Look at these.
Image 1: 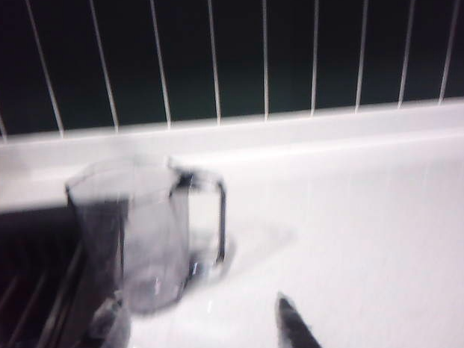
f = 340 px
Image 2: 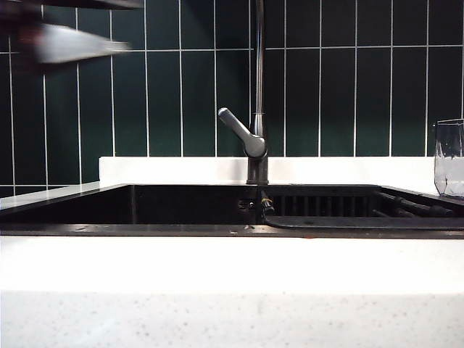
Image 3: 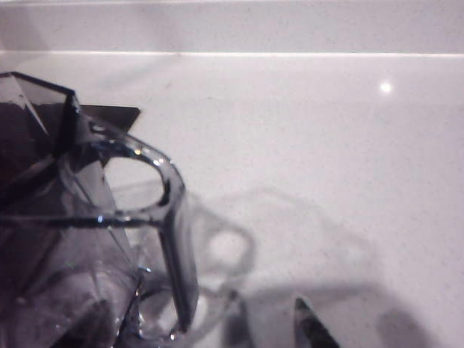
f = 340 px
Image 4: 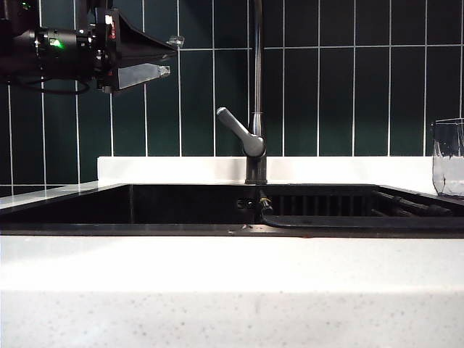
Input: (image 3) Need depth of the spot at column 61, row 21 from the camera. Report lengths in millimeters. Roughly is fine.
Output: The spot at column 61, row 21 appears at a camera distance of 362 millimetres.
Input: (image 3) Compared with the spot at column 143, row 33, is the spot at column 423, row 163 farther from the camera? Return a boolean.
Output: false
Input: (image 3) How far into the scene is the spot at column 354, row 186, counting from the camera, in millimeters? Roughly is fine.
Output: The depth of the spot at column 354, row 186 is 207 millimetres.
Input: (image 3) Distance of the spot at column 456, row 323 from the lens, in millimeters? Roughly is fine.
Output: The spot at column 456, row 323 sits 143 millimetres from the camera.
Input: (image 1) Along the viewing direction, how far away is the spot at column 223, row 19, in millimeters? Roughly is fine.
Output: The estimated depth of the spot at column 223, row 19 from the camera is 483 millimetres.
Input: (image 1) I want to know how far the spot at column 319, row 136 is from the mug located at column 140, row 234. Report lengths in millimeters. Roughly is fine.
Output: The segment joining the spot at column 319, row 136 and the mug located at column 140, row 234 has a length of 408 millimetres.
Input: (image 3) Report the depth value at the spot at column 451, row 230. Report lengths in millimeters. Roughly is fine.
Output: Seen from the camera, the spot at column 451, row 230 lies at a depth of 178 millimetres.
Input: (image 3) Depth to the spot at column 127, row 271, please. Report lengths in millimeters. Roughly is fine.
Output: The estimated depth of the spot at column 127, row 271 from the camera is 168 millimetres.
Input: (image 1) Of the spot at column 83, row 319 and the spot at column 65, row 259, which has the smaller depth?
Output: The nearer to the camera, of the spot at column 83, row 319 and the spot at column 65, row 259, is the spot at column 83, row 319.
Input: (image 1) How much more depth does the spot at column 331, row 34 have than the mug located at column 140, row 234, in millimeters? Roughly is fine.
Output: How much farther the spot at column 331, row 34 is than the mug located at column 140, row 234 from the camera: 285 millimetres.
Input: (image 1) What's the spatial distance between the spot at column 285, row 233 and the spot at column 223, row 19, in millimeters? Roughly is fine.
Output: The straight-line distance between the spot at column 285, row 233 and the spot at column 223, row 19 is 318 millimetres.
